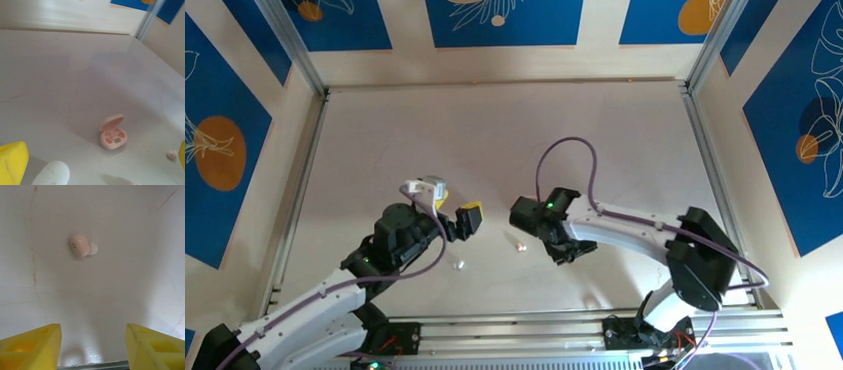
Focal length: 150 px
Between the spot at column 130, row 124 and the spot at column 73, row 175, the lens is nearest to the spot at column 73, row 175.
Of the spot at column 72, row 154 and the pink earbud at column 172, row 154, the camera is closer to the spot at column 72, row 154.
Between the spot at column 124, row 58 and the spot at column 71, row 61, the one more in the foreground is the spot at column 71, row 61.
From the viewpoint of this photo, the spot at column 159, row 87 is 52.0 centimeters away.
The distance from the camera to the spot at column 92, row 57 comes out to 52.3 centimeters.
